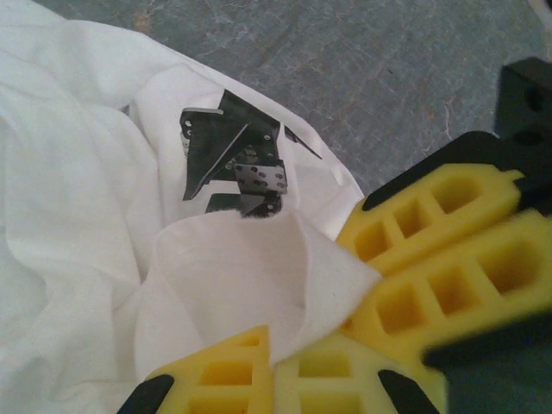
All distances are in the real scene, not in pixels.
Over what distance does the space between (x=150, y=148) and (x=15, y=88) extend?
2.30 inches

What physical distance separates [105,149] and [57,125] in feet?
0.084

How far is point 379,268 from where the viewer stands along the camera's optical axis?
0.084 metres

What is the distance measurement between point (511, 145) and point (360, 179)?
0.213m

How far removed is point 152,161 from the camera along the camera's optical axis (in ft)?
0.556

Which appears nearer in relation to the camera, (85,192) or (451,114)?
(85,192)

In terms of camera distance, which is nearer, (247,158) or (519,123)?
(519,123)

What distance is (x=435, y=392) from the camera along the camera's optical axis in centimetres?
6.6

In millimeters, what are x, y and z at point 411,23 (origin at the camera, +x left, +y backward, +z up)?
(-160, -383, 210)

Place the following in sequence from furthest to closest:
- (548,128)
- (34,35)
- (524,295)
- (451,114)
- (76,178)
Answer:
(451,114)
(34,35)
(76,178)
(548,128)
(524,295)

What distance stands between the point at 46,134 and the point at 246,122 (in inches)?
3.75

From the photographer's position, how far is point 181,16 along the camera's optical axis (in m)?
0.268

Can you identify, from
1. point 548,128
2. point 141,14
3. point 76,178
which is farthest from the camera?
point 141,14

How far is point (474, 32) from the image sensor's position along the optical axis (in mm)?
430

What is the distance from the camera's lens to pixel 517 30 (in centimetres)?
47.4

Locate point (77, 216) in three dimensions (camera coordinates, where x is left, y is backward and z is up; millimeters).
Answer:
(85, -147, -4)

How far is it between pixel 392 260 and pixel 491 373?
0.029 meters

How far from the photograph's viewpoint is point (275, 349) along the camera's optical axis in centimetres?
6.8

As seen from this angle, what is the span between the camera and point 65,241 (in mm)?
149

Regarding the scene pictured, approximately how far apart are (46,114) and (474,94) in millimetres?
432

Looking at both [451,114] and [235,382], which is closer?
[235,382]

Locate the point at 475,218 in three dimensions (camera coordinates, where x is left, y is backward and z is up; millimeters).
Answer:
(-46, -75, -2)

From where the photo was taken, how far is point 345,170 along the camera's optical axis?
10.48 inches
